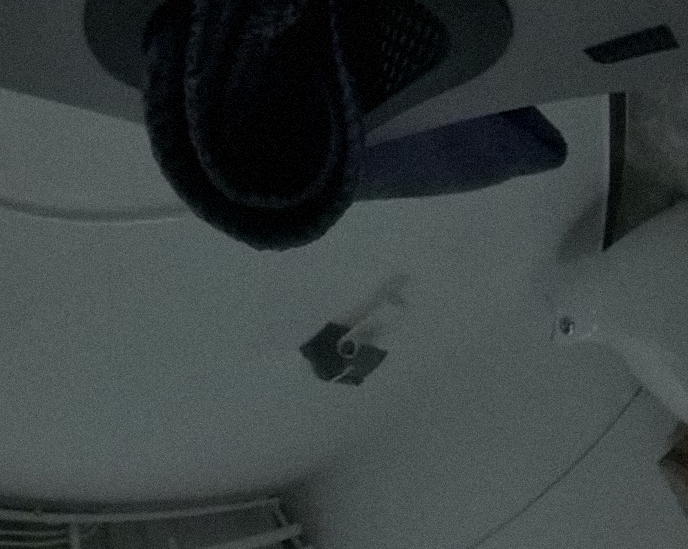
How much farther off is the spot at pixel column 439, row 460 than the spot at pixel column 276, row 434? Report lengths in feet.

1.2 feet

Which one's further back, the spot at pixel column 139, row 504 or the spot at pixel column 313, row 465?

The spot at pixel column 313, row 465

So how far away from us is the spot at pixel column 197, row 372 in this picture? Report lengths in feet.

2.1 feet

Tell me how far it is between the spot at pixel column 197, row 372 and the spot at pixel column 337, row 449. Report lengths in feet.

4.2 feet

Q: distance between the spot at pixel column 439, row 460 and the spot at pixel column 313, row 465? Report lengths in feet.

2.5 feet

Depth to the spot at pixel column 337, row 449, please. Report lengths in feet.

5.3 feet

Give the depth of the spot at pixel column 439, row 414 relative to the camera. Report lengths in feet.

5.1 feet

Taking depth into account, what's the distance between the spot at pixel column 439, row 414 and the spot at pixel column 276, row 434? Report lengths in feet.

3.0 feet

